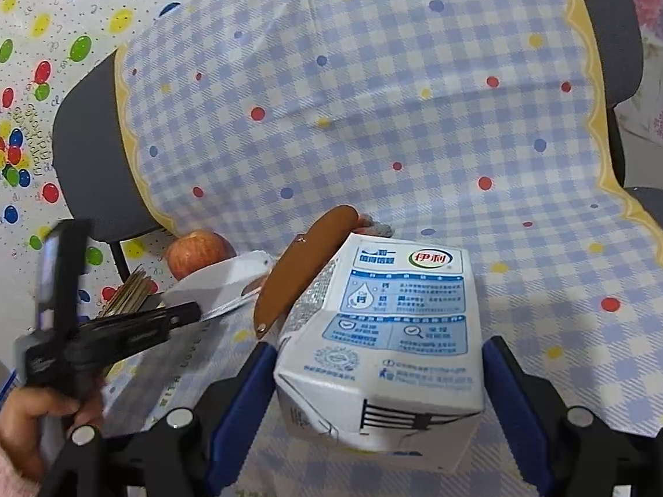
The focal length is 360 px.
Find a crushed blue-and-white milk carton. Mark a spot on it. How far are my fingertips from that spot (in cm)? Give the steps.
Where the fingertips would meet: at (380, 357), depth ≈ 12.9 cm
Crushed blue-and-white milk carton: at (379, 344), depth ≈ 11.4 cm
Forward = object depth − fingertip depth = 11.4 − 12.9 = -1.5 cm
Right of the fingertips ≈ 0.0 cm
Down from the fingertips ≈ -0.8 cm
Straight-line distance = √(forward² + right² + down²) = √((-1.5)² + 0.0² + (-0.8)²) = 1.7 cm
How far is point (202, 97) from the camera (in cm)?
33.9
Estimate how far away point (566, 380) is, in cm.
18.1
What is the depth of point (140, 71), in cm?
33.9
